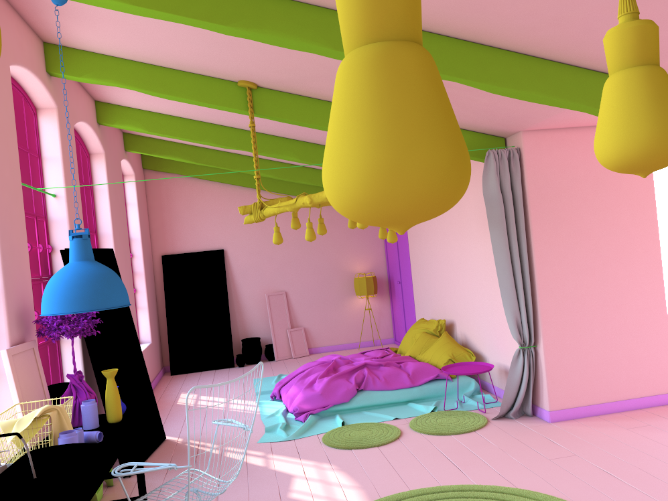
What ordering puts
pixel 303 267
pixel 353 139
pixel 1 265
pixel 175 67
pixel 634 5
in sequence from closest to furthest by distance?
pixel 353 139 < pixel 634 5 < pixel 1 265 < pixel 175 67 < pixel 303 267

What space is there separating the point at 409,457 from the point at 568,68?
3493 millimetres

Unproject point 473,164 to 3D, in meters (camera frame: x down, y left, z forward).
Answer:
(-1.04, -1.69, 7.19)

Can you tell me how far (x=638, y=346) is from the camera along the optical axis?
20.0 ft

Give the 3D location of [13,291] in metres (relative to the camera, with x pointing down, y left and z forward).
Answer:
(0.29, 2.27, 4.22)

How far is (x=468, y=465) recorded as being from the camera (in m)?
5.00

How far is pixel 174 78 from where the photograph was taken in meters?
5.74

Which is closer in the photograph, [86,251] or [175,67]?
[86,251]

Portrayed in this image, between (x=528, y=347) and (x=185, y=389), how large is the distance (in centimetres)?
558

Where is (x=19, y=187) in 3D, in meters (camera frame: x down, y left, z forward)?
(-0.48, 2.40, 4.56)

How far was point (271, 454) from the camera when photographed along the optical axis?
5.80m

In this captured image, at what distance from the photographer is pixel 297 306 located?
11575 millimetres

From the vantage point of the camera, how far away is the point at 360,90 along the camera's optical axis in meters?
0.38

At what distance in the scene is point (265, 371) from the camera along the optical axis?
1025 cm

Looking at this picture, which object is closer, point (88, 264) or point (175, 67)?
point (88, 264)

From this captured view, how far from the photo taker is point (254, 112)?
19.2 feet

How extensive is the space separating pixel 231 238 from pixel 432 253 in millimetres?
4215

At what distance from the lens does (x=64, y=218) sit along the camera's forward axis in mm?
5821

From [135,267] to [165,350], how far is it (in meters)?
1.92

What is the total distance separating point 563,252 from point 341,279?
6.17 meters

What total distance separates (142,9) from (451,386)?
17.8 feet

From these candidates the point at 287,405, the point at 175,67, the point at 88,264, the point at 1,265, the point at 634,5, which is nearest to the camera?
the point at 634,5

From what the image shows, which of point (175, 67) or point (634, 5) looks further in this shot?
point (175, 67)
